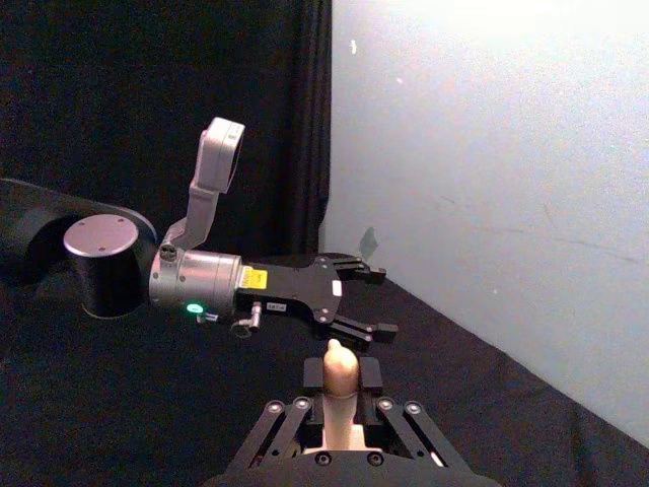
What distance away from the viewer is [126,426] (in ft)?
1.21

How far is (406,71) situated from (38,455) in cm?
72.6

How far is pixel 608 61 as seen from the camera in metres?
0.41

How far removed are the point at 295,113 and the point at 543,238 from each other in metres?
0.68

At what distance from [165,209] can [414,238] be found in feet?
1.90

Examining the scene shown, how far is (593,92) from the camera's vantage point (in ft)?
1.40

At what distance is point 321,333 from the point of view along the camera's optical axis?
35.3 centimetres

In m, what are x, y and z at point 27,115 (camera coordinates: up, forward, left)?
(0.254, 0.780, 0.581)

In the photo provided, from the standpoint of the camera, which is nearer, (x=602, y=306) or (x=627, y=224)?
(x=627, y=224)

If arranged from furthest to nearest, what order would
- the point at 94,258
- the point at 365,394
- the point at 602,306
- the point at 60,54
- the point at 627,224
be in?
the point at 60,54 > the point at 602,306 > the point at 627,224 > the point at 94,258 > the point at 365,394

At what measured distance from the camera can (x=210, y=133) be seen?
0.894 ft

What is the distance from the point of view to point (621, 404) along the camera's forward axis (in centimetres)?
42.2

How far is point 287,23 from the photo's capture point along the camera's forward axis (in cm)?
92.7

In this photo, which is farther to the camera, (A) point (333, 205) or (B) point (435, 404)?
(A) point (333, 205)

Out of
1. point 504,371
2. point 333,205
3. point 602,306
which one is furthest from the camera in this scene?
point 333,205

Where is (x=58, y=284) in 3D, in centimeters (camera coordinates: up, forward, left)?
(-6.5, 63.4, 42.3)

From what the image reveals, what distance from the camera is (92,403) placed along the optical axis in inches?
15.41

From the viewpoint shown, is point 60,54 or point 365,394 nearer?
point 365,394

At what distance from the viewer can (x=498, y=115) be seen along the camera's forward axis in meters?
0.54

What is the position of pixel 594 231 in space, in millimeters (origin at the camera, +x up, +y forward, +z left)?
(13, 435, -300)

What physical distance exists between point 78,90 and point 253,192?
0.42 m

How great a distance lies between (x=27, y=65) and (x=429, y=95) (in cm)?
75.4

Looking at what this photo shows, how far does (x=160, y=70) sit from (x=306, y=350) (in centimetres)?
68.9
